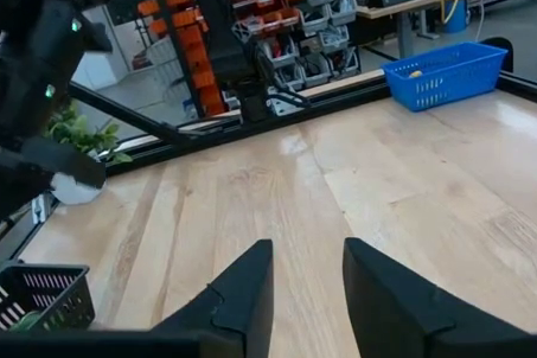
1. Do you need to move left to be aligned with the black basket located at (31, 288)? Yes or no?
Yes
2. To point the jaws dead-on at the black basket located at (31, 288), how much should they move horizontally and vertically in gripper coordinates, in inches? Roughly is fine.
Move 10 inches left and 7 inches down.
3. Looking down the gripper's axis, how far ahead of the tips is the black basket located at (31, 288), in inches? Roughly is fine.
Looks like 9 inches.
